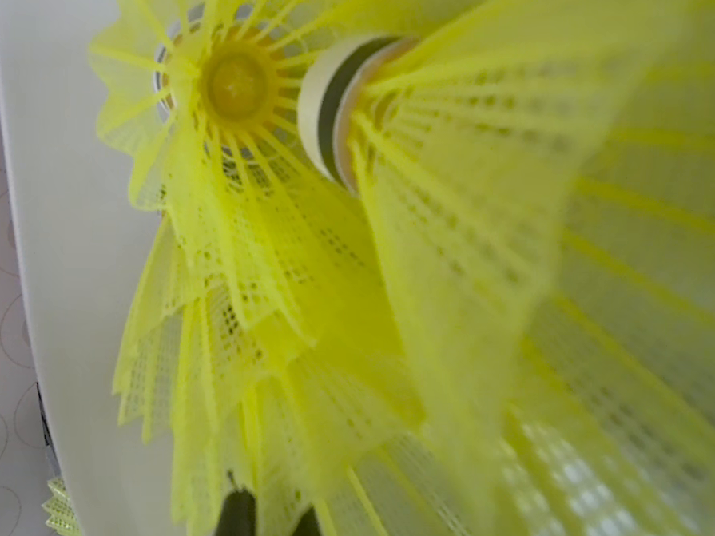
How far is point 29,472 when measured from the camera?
0.63 meters

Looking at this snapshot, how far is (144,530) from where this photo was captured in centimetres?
14.4

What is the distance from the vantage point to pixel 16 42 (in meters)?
0.13

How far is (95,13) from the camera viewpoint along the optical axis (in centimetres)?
13.4

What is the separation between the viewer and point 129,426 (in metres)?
0.17

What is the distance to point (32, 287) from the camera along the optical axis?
0.515ft

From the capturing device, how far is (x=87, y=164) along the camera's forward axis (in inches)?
6.10

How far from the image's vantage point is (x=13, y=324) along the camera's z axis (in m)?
0.55
